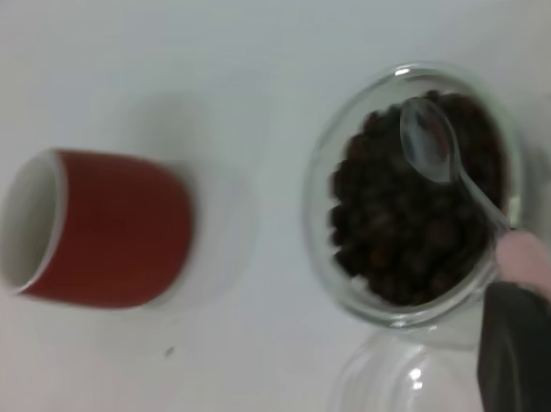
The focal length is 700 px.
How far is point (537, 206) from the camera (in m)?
0.280
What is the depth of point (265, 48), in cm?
41.8
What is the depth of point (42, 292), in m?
0.375
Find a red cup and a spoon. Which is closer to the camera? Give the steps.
Red cup: pixel (96, 227), depth ≈ 37.5 cm
Spoon: pixel (431, 152), depth ≈ 24.2 cm
Comparison: 24.2 < 37.5
Answer: spoon
